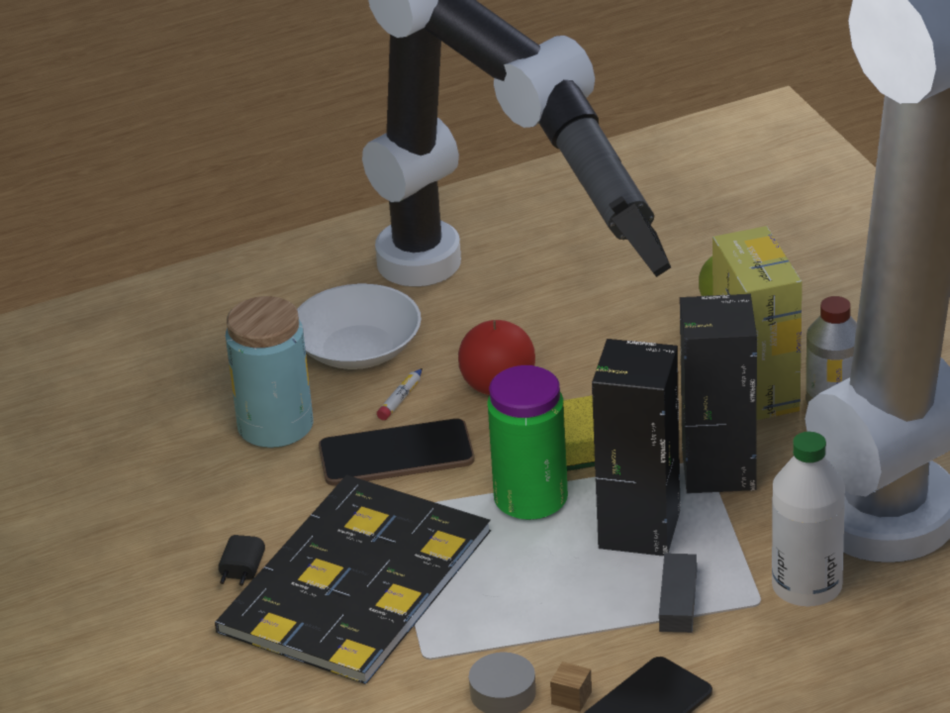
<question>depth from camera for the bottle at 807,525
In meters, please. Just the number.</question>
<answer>2.66</answer>
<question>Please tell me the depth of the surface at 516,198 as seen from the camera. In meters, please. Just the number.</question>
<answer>3.30</answer>
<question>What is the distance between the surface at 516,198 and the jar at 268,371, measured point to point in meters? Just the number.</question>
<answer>0.52</answer>
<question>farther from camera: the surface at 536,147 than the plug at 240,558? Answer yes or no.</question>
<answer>Yes.</answer>
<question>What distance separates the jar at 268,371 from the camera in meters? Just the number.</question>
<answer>2.89</answer>
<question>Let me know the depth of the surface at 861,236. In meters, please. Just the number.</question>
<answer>3.20</answer>
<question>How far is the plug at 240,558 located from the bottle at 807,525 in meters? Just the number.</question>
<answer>0.55</answer>
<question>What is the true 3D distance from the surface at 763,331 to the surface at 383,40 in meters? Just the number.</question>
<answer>2.42</answer>
